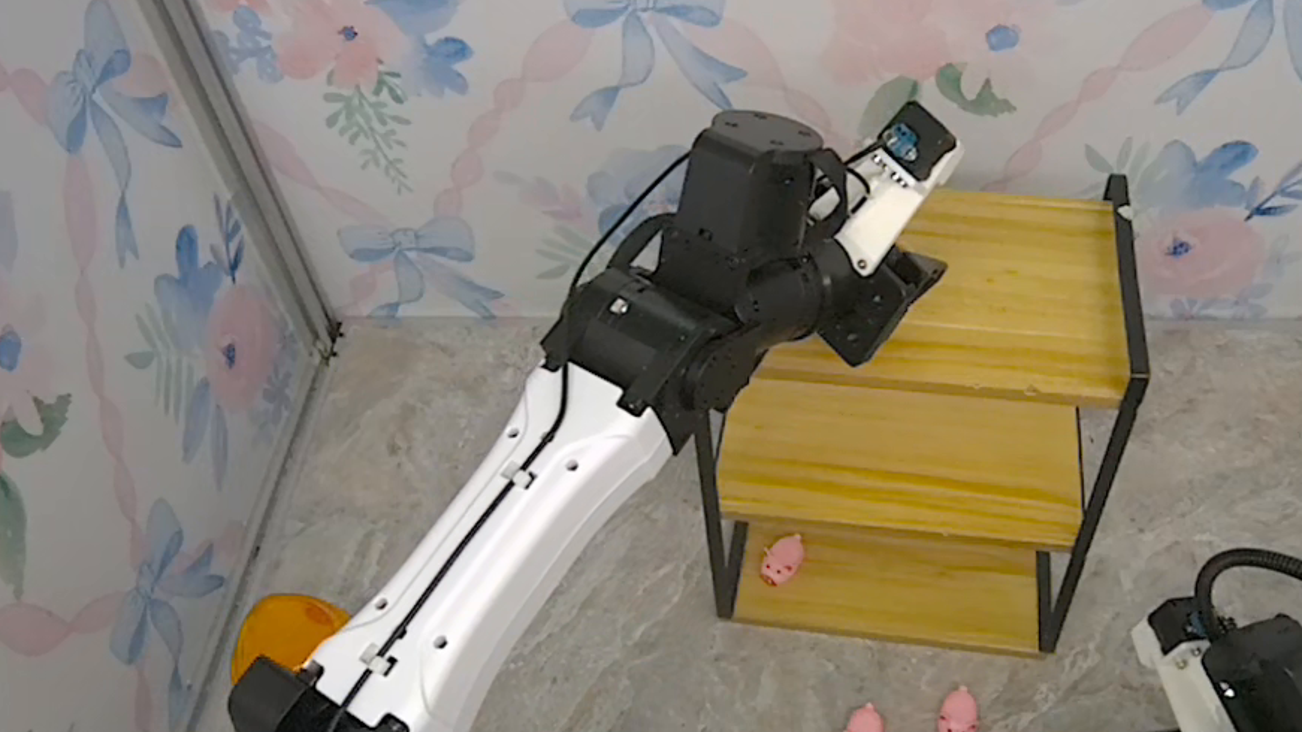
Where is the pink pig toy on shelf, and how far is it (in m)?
(778, 565), 0.997 m
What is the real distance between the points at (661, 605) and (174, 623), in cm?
43.3
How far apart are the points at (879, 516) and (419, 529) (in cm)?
47.1
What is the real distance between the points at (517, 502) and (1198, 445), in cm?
83.1
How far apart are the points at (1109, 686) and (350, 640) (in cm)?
68.7
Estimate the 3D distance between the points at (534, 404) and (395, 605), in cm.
10.7
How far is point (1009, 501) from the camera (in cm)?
87.2
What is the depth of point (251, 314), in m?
1.146
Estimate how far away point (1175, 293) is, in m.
1.229
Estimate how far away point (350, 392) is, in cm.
117.4
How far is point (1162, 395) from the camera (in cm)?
116.9
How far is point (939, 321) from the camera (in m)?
0.746
